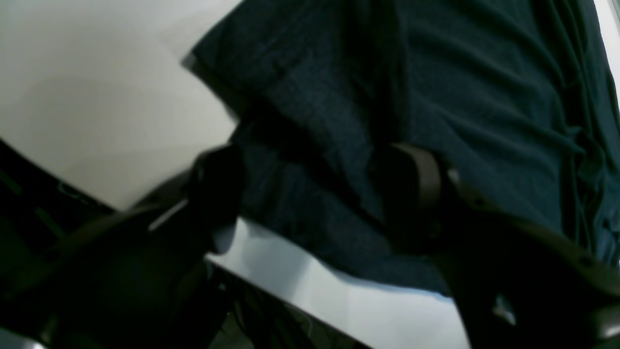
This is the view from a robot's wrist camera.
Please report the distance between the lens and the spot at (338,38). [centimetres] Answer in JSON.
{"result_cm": 14.0}
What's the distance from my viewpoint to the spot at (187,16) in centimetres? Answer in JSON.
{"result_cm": 10.5}
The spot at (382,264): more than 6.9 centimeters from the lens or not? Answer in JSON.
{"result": true}
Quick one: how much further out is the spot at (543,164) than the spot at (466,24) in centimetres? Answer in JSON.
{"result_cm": 6.7}
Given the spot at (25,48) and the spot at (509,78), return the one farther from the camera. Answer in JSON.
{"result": "spot at (509,78)"}
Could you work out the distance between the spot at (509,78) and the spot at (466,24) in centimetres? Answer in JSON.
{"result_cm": 6.3}
